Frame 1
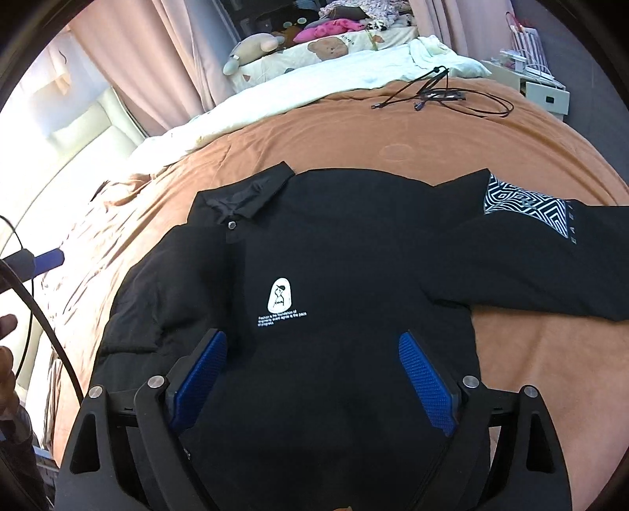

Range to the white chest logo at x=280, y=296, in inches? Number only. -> 10.0
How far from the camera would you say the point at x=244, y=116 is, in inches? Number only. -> 27.0
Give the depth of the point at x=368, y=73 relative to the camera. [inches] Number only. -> 25.0
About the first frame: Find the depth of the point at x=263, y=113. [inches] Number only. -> 25.3
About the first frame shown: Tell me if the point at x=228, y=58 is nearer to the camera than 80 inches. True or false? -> true
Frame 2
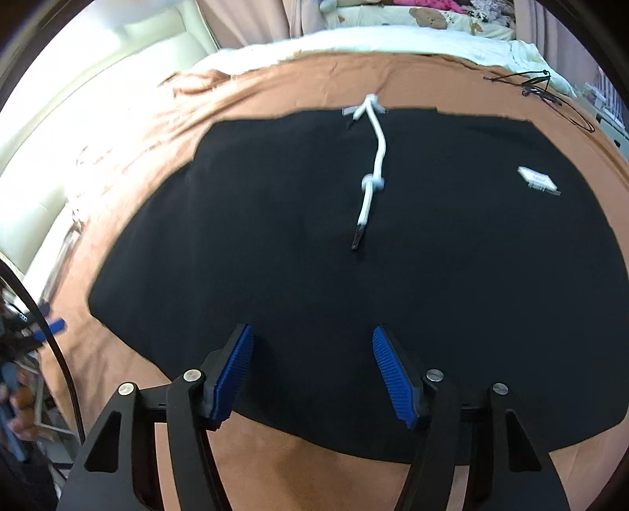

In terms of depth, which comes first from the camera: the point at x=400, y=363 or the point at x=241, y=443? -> point at x=400, y=363
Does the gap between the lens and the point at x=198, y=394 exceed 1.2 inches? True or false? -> true
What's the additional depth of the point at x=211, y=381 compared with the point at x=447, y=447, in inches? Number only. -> 1.1
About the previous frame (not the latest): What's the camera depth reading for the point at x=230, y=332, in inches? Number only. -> 9.3
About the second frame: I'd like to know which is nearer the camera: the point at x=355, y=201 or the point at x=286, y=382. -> point at x=286, y=382
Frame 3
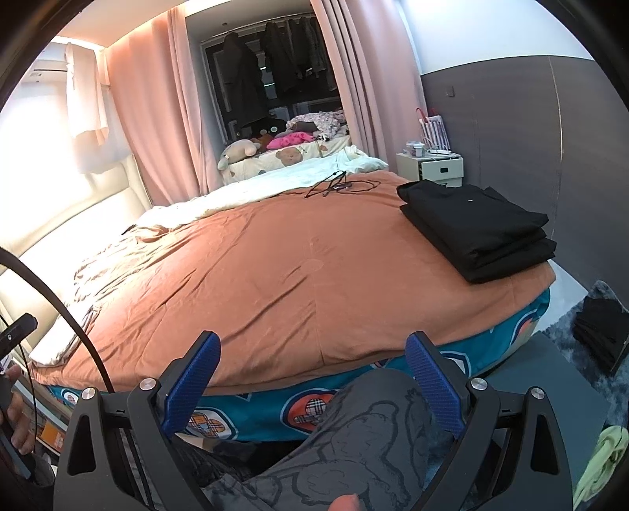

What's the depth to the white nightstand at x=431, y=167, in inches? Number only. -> 62.3
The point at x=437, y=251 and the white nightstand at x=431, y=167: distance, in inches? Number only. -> 53.5
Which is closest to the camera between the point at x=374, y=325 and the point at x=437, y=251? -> point at x=374, y=325
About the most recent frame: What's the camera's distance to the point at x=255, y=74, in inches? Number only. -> 73.3
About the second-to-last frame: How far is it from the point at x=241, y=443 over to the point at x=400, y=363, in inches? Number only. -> 4.2
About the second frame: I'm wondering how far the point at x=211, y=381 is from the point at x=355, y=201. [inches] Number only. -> 5.4
